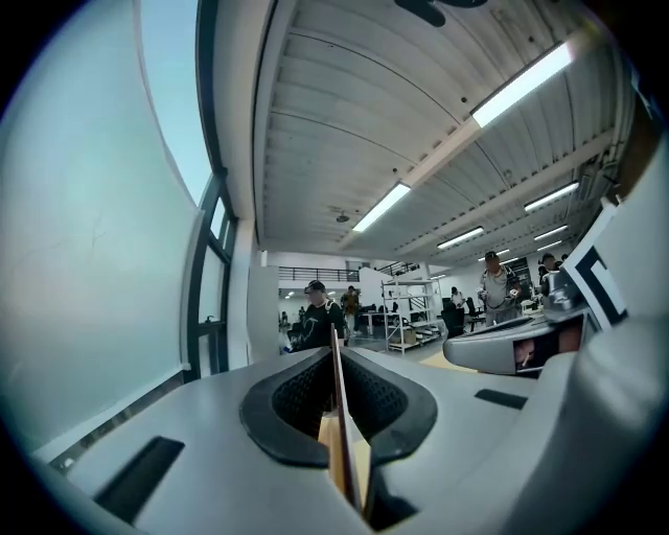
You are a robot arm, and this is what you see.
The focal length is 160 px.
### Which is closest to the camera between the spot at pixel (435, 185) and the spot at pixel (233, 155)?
The spot at pixel (233, 155).

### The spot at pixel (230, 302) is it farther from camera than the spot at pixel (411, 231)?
No.

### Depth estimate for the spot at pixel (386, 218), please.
Approximately 2.84 meters.

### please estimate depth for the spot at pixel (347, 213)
Approximately 2.66 meters.

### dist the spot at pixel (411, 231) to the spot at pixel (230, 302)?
Approximately 3.69 meters.

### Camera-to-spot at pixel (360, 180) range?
Approximately 1.91 meters.

